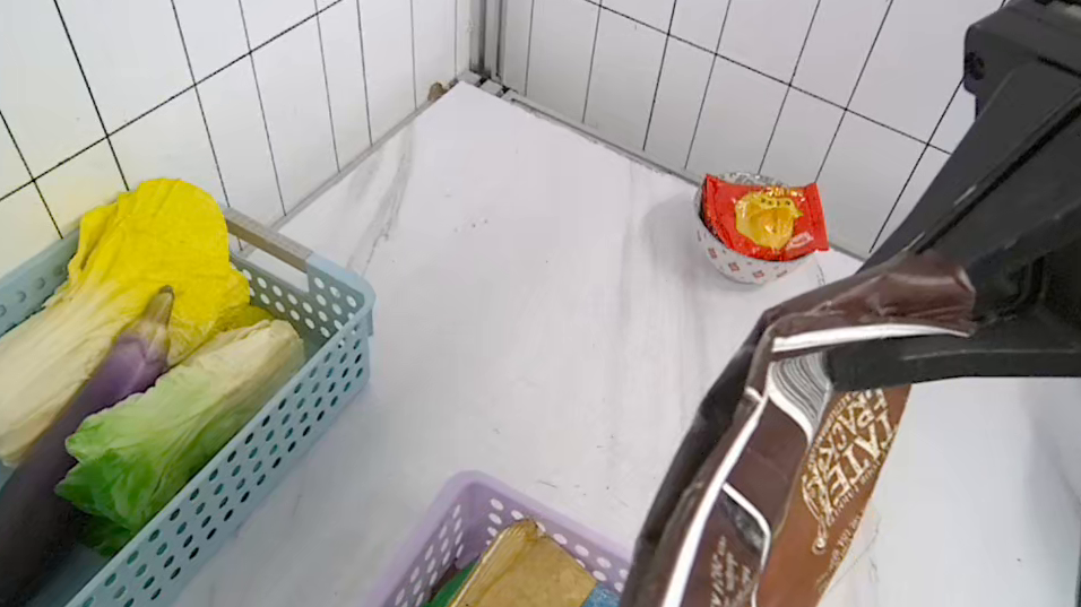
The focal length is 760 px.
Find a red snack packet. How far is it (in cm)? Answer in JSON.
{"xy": [770, 222], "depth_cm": 67.7}
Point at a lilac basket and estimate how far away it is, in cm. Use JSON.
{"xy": [476, 504], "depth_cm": 47.2}
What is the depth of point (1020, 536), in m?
0.580
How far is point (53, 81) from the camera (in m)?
0.469
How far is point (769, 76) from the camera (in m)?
0.736
